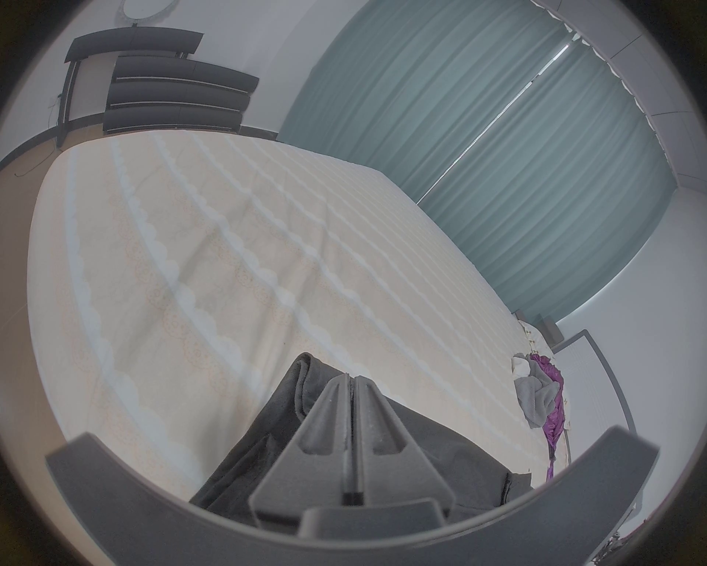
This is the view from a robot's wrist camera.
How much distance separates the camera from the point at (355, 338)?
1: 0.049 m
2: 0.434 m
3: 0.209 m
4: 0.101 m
3
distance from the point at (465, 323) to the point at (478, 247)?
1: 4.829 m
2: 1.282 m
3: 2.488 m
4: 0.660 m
2
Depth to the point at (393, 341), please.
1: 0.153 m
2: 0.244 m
2
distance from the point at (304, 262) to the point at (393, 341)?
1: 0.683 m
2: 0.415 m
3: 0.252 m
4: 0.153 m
4
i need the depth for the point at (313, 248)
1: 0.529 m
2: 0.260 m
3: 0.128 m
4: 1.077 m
2
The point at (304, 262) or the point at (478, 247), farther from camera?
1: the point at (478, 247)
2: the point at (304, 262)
1
